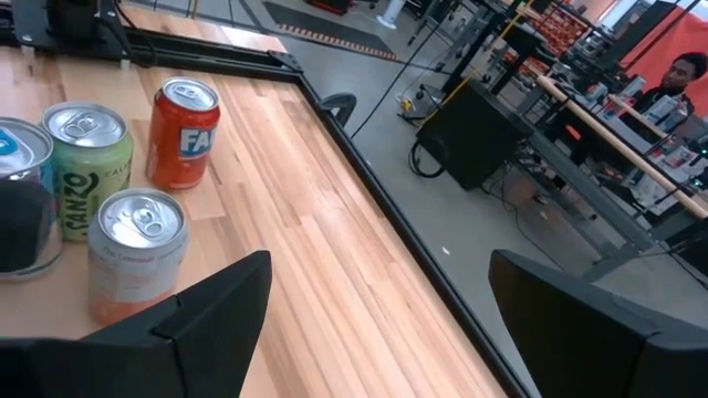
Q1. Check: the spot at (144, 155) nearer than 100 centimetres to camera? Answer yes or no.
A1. yes

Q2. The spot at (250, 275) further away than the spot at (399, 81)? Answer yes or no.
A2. no

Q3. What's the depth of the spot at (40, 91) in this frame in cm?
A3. 43.6 centimetres

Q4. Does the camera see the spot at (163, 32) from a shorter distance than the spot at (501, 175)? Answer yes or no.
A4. yes

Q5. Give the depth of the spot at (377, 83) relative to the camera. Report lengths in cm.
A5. 325.1 centimetres

